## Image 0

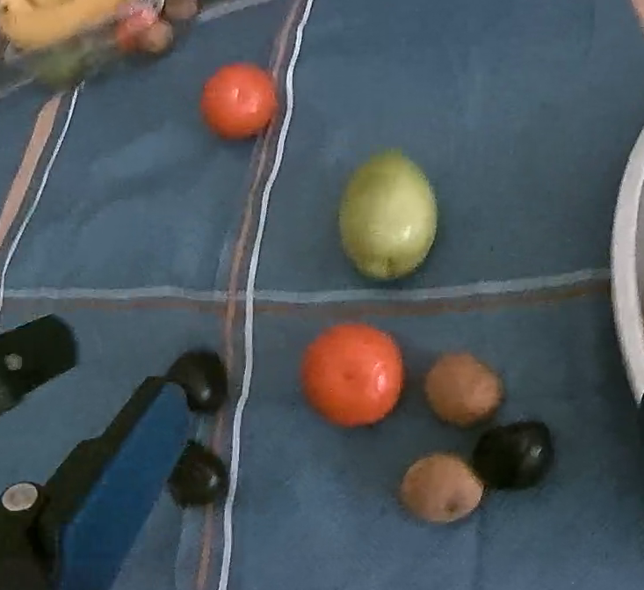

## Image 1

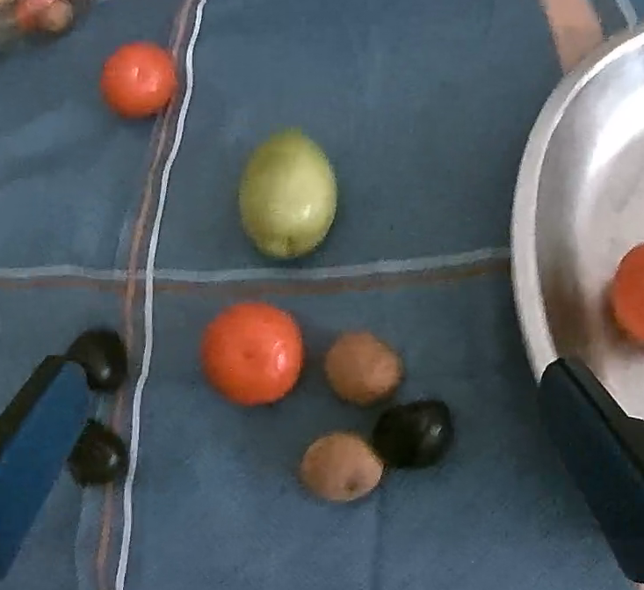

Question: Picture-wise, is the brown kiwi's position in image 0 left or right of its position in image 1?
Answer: Right

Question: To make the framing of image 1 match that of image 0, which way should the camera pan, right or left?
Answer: Left

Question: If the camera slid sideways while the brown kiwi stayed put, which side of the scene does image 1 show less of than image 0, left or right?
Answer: Left

